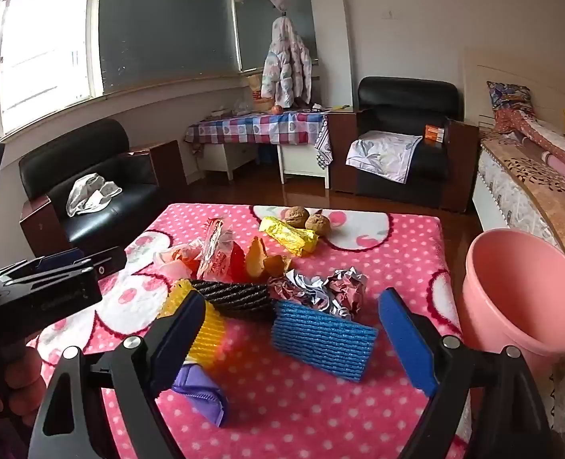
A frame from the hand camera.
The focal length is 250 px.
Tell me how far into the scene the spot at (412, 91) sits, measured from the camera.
56 inches
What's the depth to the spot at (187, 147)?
80 inches
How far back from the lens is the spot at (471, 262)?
9 inches
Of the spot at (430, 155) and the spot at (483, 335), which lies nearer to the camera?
the spot at (483, 335)
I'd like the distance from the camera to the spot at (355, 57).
65 inches
